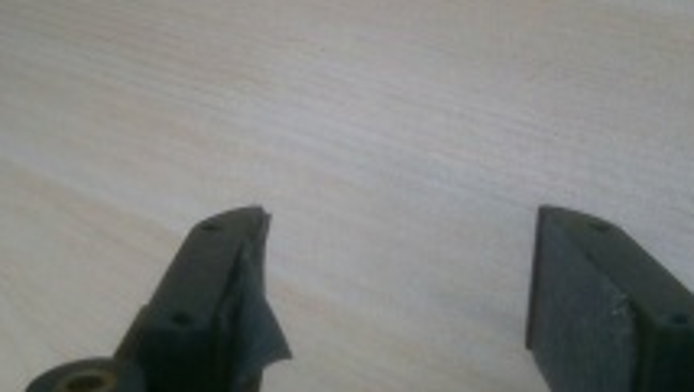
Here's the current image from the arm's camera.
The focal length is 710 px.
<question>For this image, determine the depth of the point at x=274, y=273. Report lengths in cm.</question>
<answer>about 15.8 cm</answer>
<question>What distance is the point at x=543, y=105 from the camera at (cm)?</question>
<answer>about 15.1 cm</answer>
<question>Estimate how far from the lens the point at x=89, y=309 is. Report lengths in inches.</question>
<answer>about 6.6 in</answer>
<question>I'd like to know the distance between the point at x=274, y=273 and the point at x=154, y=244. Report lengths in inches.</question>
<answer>about 1.3 in</answer>
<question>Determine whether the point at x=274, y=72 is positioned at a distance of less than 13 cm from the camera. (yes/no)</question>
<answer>no</answer>
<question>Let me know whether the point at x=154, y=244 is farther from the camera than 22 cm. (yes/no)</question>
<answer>no</answer>
